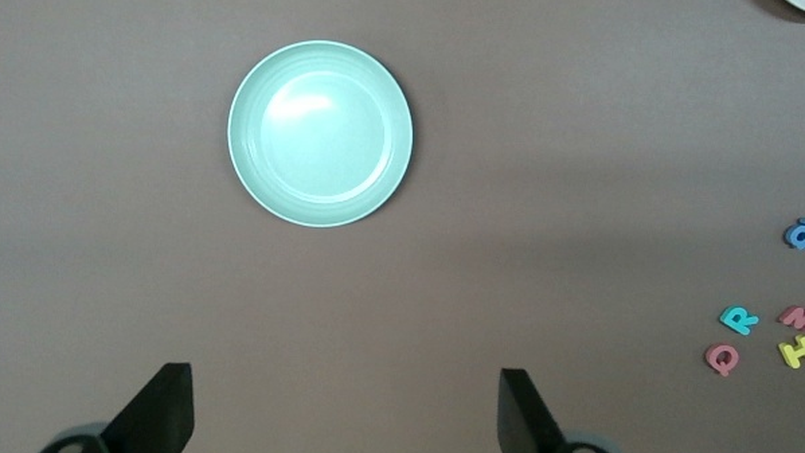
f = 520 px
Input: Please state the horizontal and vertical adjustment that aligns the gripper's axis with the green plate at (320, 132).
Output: 5.5 cm to the left and 9.7 cm up.
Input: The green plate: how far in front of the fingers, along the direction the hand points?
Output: Around 42.7 cm.
